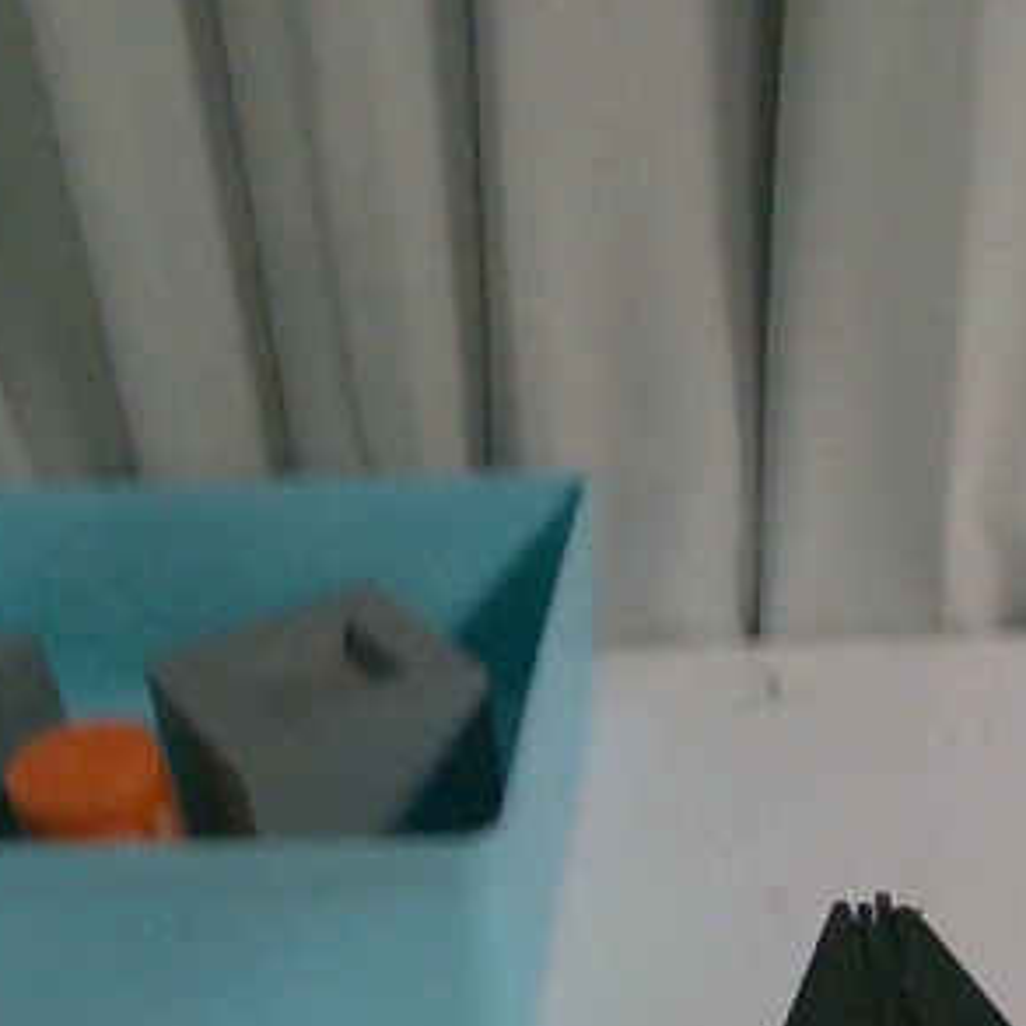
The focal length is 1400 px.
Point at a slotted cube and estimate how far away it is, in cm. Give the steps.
Location: (334, 712)
Edges: (164, 723), (489, 704)
Size in pixels = √((489 - 164)² + (723 - 704)²) = 326 px
Real size ≈ 11.1 cm
Distance from the camera = focal length · real size / size in pixels = 1400 · 11.1 / 326 = 47.7 cm
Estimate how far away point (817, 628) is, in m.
0.653
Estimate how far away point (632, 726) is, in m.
0.601
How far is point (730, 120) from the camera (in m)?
0.529
